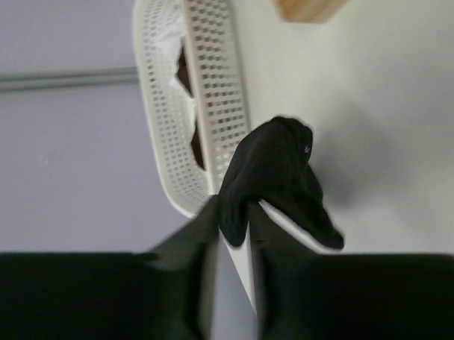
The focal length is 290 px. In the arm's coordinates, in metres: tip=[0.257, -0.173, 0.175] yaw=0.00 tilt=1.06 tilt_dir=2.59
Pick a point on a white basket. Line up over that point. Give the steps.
White basket: pixel (161, 1)
Where the gripper would land: (407, 147)
Offset right in the image ≈ -0.392 m
Offset up in the image ≈ 0.139 m
Image right, in the arm's axes = (cos(yaw), sin(yaw)) = (cos(0.00), sin(0.00)) = (1.000, 0.000)
Image up, in the arm's axes = (-sin(yaw), cos(yaw)) = (0.000, 1.000)
Move = offset right × image right + offset up × image up = -0.392 × (1.000, 0.000) + 0.139 × (0.000, 1.000) = (-0.392, 0.139) m
Goal = tip + move = (0.257, -0.173) + (-0.392, 0.139) = (-0.135, -0.034) m
Length of the move = √((-0.392)² + 0.139²) = 0.416 m
Already lined up (within 0.02 m)? 0.416 ≥ 0.02, so no
